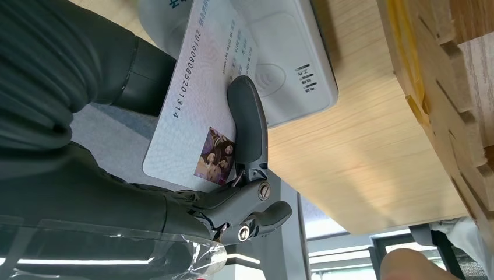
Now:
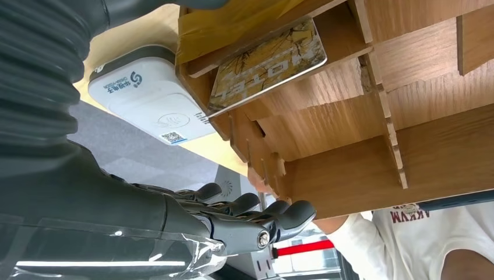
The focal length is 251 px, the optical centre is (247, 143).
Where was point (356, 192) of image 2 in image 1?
out of view
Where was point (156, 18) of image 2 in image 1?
out of view
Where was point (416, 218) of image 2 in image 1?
out of view
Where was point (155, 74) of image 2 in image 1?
out of view
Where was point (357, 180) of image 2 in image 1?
out of view
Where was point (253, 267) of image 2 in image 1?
out of view
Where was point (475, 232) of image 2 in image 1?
out of view
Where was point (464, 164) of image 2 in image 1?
out of view
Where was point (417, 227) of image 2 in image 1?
out of view
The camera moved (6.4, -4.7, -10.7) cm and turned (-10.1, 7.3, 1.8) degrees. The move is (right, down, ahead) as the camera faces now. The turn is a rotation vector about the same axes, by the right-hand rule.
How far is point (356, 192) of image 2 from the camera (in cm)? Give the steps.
Match in image 1: out of view, so can't triangulate
Depth ≈ 21.0 cm
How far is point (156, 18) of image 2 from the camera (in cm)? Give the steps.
Match in image 1: out of view, so can't triangulate
Depth ≈ 18.4 cm
